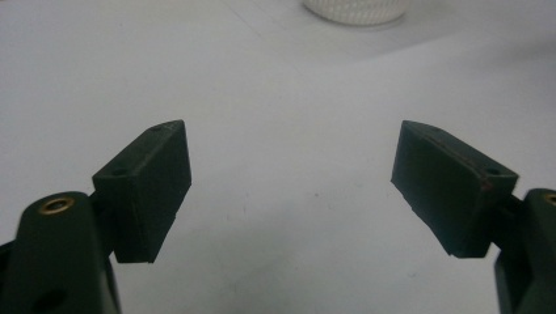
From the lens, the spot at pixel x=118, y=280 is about 12.7 cm away.
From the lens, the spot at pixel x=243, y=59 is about 24.6 cm away.
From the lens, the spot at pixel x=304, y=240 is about 14.7 cm away.
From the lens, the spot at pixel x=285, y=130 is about 19.6 cm away.
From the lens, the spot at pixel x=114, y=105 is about 19.8 cm away.
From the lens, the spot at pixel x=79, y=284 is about 4.9 cm away.
